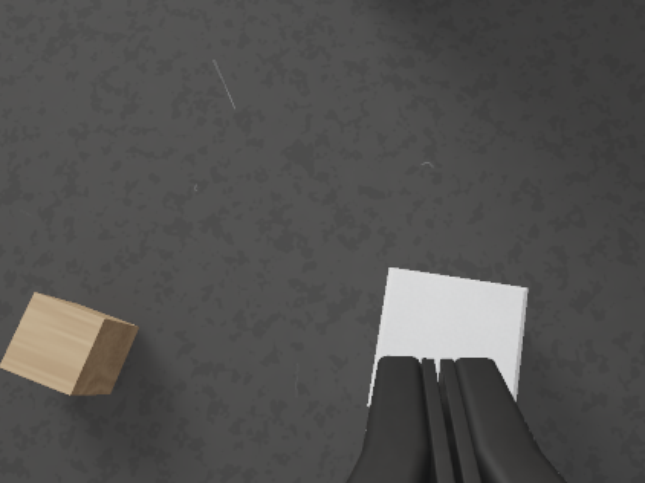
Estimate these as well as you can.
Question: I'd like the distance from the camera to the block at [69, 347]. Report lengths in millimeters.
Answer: Somewhere near 141 mm.

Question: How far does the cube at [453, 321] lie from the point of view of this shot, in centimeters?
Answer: About 12.1 cm.

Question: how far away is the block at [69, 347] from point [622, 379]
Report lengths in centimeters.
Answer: 14.8 cm

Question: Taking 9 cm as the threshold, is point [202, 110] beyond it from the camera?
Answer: Yes.

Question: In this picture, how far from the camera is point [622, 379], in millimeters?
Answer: Point [622, 379] sits about 143 mm away.

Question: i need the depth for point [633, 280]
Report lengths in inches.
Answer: 5.9 in, roughly.

